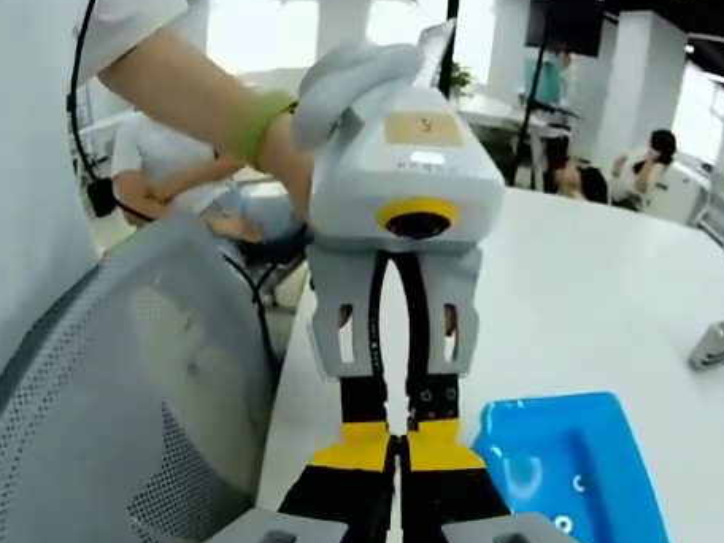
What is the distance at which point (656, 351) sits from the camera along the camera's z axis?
11.49 inches

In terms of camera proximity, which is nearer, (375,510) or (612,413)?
(375,510)

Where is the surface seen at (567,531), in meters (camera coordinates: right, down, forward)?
(0.141, 0.189, 0.152)

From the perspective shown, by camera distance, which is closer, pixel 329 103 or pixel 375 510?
pixel 375 510

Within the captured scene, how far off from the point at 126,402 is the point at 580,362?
15.72 inches

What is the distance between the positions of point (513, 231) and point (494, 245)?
75 mm

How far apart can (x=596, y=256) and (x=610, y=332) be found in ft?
0.660

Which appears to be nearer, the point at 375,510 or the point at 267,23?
the point at 375,510

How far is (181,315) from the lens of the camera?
0.708 ft

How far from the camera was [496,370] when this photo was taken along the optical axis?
0.947 ft

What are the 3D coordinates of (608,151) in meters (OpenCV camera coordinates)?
(2.805, -1.406, 2.918)

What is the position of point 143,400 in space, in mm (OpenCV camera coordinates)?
(-141, 81, 170)

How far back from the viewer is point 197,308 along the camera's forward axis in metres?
0.230

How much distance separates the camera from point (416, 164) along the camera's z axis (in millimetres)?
96

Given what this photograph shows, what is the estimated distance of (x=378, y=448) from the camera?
9.2cm

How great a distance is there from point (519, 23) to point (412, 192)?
15.146ft

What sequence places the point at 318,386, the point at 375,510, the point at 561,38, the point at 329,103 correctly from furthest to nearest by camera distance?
the point at 561,38
the point at 318,386
the point at 329,103
the point at 375,510

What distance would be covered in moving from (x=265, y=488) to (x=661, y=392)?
0.402 m

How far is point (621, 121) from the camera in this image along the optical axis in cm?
260.3

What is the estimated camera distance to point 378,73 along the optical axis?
0.345 feet

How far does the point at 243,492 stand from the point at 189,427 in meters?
0.070

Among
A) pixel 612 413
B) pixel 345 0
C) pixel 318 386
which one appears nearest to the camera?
pixel 612 413

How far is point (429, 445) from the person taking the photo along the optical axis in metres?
0.093
